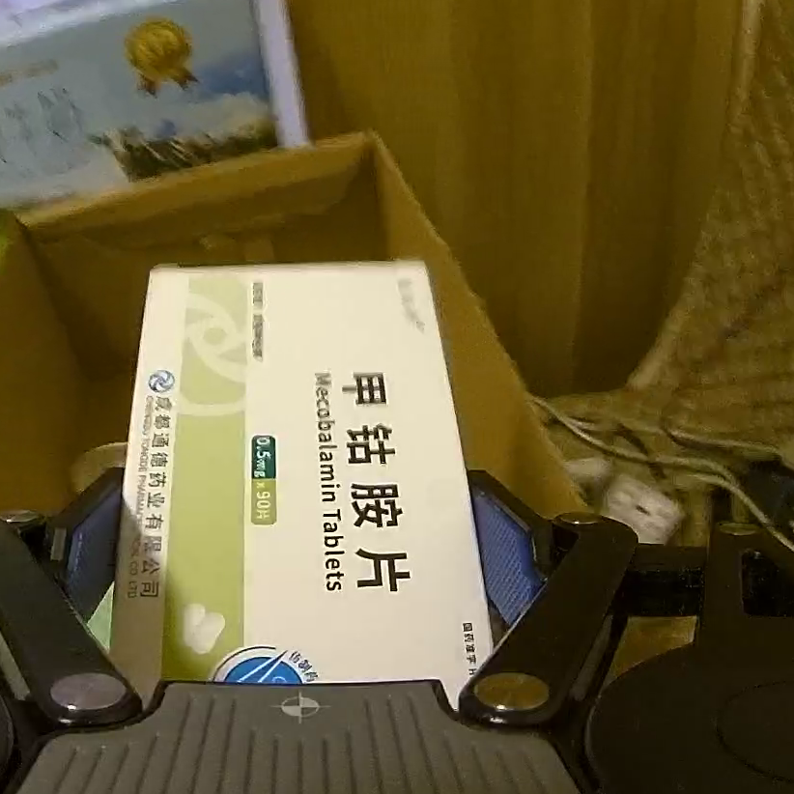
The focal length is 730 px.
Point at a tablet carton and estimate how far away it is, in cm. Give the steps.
Pixel: (301, 464)
Endpoints: (127, 462), (467, 479)
Span in pixels = sqrt((467 - 127)^2 + (479 - 462)^2) = 340 px
Real span: about 6.2 cm
Depth = focal length * real span / span in pixels = 730 * 6.2 / 340 = 13.3 cm
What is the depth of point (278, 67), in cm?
62.1
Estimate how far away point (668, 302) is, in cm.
86.3
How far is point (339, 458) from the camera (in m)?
0.130
